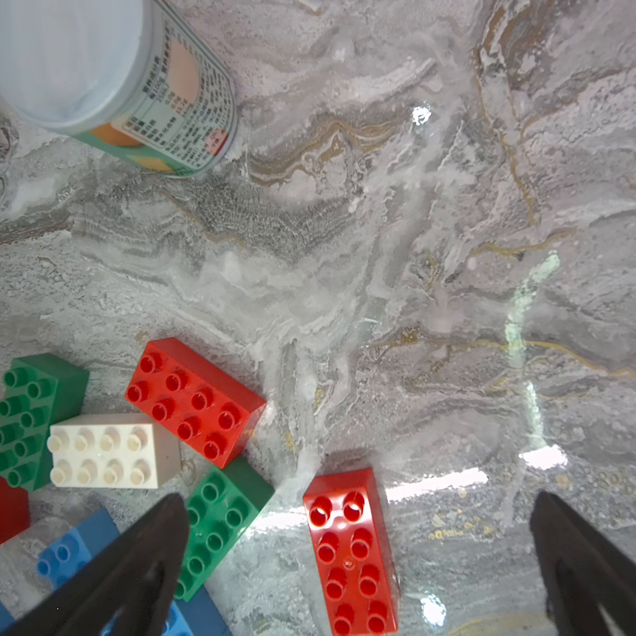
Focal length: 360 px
### Is it wrong to say that the cup sits left of the red brick located at 353,550 from the camera's point of view?
a: yes
b: no
b

### From the camera's angle, does the cup head right if it's pushed away from the red brick located at 353,550?
a: no
b: yes
a

